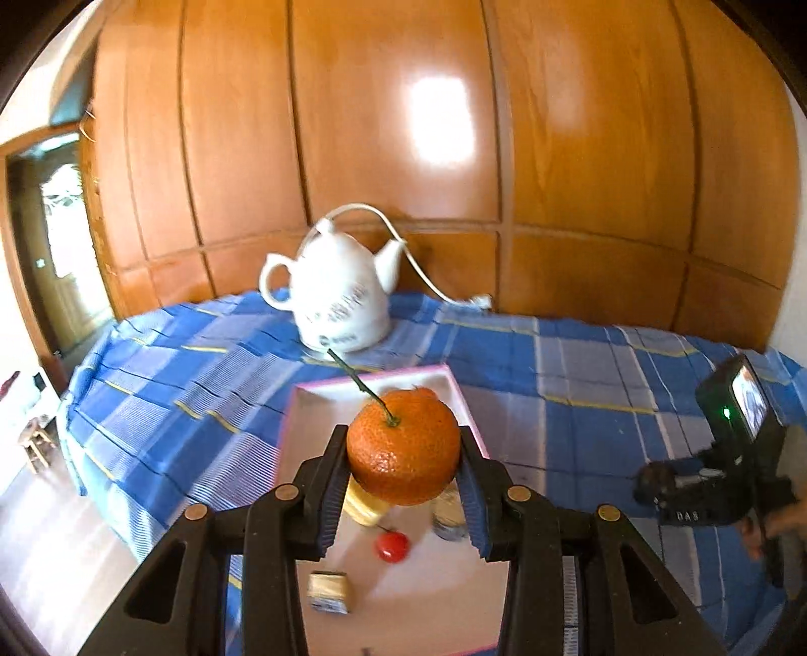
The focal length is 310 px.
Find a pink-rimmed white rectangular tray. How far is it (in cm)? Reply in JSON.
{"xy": [313, 404], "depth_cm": 36.1}
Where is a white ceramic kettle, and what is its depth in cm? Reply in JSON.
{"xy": [341, 297], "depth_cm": 41.0}
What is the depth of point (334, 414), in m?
0.349
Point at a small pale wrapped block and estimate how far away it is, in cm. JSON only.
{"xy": [329, 592], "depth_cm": 15.5}
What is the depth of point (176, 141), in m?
0.520
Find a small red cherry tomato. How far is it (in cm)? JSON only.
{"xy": [392, 546], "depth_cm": 19.3}
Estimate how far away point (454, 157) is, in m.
0.438
